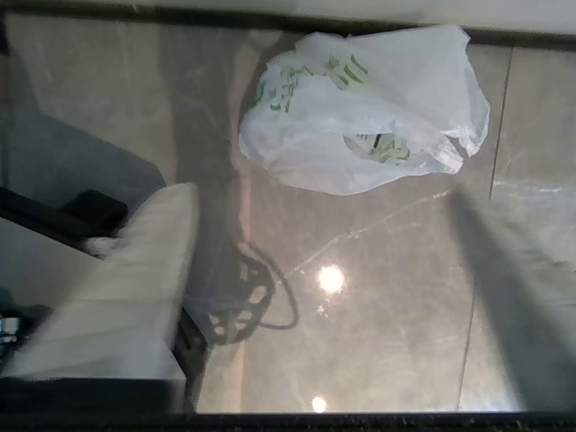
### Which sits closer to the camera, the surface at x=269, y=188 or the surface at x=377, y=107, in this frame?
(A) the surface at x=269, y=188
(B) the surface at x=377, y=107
B

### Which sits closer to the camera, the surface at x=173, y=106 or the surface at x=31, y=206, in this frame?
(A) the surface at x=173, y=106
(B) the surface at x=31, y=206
B

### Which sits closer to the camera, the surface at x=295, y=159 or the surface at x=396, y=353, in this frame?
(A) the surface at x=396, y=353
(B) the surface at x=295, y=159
B

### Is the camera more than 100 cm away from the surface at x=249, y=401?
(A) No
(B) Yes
A

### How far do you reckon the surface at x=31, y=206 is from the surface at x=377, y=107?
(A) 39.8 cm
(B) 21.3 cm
A

